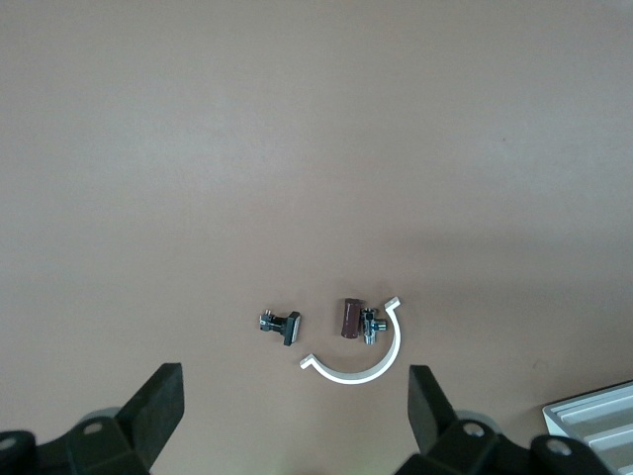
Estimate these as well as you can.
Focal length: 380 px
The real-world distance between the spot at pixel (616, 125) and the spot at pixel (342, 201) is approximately 44 centimetres.
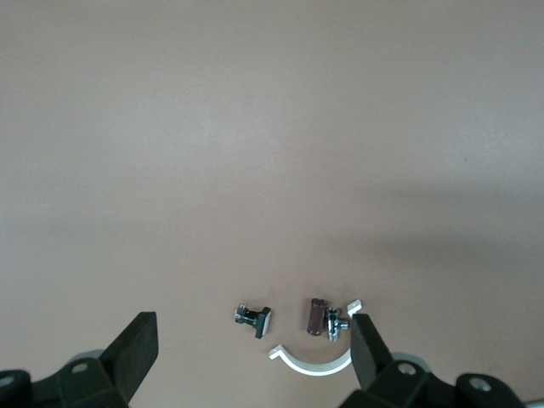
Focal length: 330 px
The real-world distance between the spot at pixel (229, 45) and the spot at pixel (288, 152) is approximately 21 centimetres.
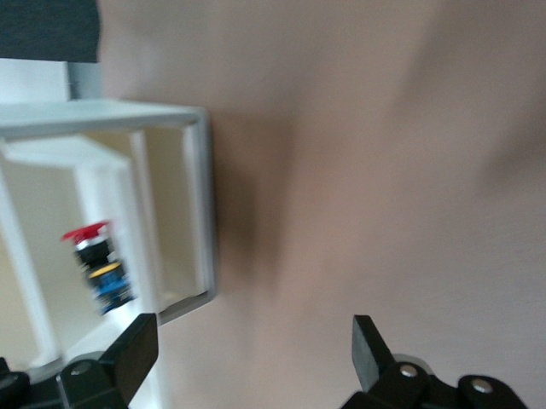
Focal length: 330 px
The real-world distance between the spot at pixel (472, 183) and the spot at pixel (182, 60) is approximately 38 centimetres.
